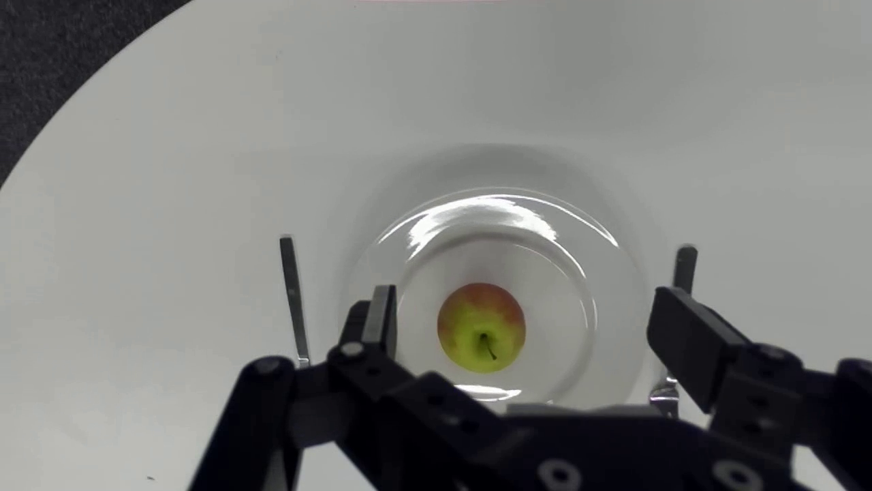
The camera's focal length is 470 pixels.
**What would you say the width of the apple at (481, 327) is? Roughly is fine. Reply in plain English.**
The span of the apple at (481, 327) from edge to edge is 64 mm.

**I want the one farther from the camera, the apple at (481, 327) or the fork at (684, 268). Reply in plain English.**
Between the apple at (481, 327) and the fork at (684, 268), the object deeper in the scene is the fork.

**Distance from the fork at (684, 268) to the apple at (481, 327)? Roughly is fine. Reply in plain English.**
The 3D distance between the apple at (481, 327) and the fork at (684, 268) comes to 189 mm.

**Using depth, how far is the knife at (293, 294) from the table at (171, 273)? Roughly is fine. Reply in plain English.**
The actual distance between the knife at (293, 294) and the table at (171, 273) is close to 109 mm.

